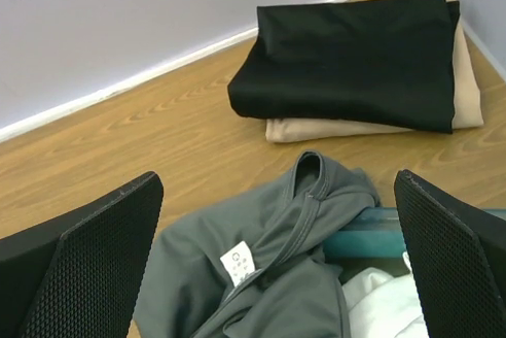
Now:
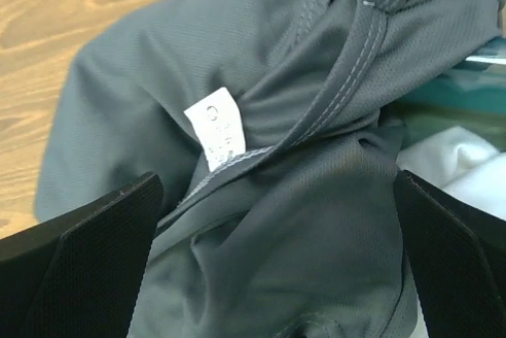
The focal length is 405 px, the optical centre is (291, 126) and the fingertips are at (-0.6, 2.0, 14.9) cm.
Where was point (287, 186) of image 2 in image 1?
[275, 287]
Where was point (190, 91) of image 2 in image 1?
[224, 247]
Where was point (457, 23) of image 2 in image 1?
[350, 203]
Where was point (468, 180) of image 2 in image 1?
[377, 291]
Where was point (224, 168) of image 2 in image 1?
[243, 281]
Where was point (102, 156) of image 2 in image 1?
[174, 282]
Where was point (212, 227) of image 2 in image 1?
[235, 318]
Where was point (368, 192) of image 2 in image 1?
[319, 285]
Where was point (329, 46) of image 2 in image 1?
[294, 216]
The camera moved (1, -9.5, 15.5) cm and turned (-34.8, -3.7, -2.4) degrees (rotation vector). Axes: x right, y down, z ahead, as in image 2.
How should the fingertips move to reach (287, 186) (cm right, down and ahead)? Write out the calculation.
Match in image 1: (275, 287)
Lens distortion: small
With the camera's turn undone = (275, 287) rotated by (34.8, 3.7, 2.4) degrees = (301, 31)
Disparity in y = 31 − 186 = -155 px
Pixels from centre = 31 − 126 = -95 px
Depth = (focal length × move down − pixels from centre × move ahead) ÷ disparity = (405 × (-9.5) − (-95) × 15.5) ÷ (-155) = (-3847.5 − (-1472.5)) ÷ (-155) = -2375 ÷ (-155) = 15.3 cm
Right of the camera = (x − centre x) × depth ÷ focal length = (287 − 291) × 15.3 ÷ 405 = -0.2 cm
Down from the camera = (y − centre y) × depth ÷ focal length = (186 − 126) × 15.3 ÷ 405 = 2.3 cm
From the fingertips = (right, down, depth) − fingertips = (-0.2, 2.3, 15.3) − (-0.6, 2.0, 14.9) = (0.4, 0.3, 0.4) cm
Between the fingers? yes
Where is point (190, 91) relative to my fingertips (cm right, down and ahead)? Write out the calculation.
Match in image 1: (224, 247)
Lens distortion: small
With the camera's turn undone = (224, 247) rotated by (34.8, 3.7, 2.4) degrees = (251, -9)
Disparity in y = -9 − 91 = -100 px
Pixels from centre = -9 − 126 = -135 px
Depth = (focal length × move down − pixels from centre × move ahead) ÷ disparity = (405 × (-9.5) − (-135) × 15.5) ÷ (-100) = (-3847.5 − (-2092.5)) ÷ (-100) = -1755 ÷ (-100) = 17.6 cm
Right of the camera = (x − centre x) × depth ÷ focal length = (190 − 291) × 17.6 ÷ 405 = -4.4 cm
Down from the camera = (y − centre y) × depth ÷ focal length = (91 − 126) × 17.6 ÷ 405 = -1.5 cm
From the fingertips = (right, down, depth) − fingertips = (-4.4, -1.5, 17.6) − (-0.6, 2.0, 14.9) = (-3.8, -3.5, 2.7) cm
Between the fingers? no
